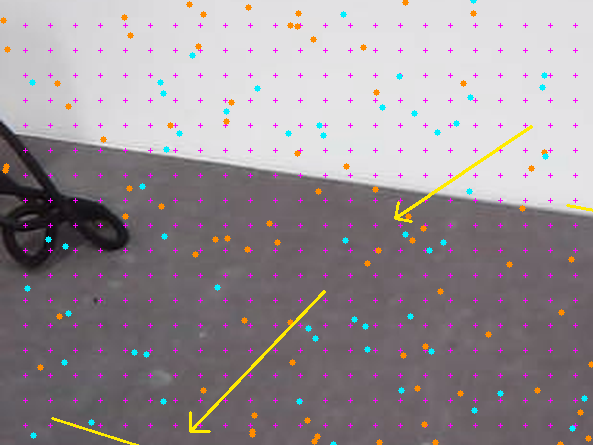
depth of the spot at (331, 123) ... 81.8 cm
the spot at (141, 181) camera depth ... 78.0 cm
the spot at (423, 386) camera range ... 50.3 cm
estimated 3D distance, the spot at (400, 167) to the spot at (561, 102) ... 16.1 cm
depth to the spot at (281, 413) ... 46.9 cm
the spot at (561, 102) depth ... 77.1 cm
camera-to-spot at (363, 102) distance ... 80.6 cm
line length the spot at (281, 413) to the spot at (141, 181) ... 36.1 cm
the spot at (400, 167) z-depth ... 82.5 cm
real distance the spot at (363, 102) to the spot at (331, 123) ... 3.7 cm
